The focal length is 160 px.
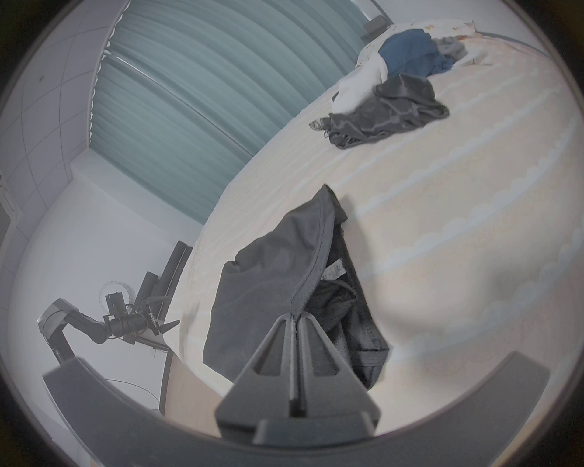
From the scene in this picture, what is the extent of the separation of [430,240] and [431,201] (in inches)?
1.72

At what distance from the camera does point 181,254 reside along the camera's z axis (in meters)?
2.10

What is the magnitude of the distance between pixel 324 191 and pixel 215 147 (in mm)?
1846

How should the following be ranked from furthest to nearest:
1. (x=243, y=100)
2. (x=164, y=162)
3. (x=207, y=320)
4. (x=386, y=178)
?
1. (x=164, y=162)
2. (x=243, y=100)
3. (x=207, y=320)
4. (x=386, y=178)

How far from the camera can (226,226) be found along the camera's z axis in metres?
0.61

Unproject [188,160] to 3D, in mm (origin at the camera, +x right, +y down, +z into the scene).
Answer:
(-1266, -898, 1610)

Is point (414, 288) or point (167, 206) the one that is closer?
point (414, 288)

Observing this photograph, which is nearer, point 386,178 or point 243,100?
point 386,178

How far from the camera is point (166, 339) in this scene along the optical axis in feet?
1.86

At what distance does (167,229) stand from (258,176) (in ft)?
7.31

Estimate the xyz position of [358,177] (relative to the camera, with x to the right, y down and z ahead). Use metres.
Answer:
(0.098, -0.084, 0.215)

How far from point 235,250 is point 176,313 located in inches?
21.92

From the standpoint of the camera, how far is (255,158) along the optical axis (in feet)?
3.75

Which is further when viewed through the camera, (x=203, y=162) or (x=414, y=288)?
(x=203, y=162)

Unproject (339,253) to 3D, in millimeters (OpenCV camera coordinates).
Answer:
(53, 21, 168)

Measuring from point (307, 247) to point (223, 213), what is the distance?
78.6 centimetres

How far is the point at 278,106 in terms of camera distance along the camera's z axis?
120.3 cm

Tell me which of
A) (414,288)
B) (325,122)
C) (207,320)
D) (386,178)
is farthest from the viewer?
(207,320)

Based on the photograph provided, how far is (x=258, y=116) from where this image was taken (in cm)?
128.1

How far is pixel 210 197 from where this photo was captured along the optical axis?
208.1cm

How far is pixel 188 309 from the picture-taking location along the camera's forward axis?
48.1 cm

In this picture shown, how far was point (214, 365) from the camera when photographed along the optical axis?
19.3 centimetres

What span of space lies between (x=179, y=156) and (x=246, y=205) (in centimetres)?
179.3
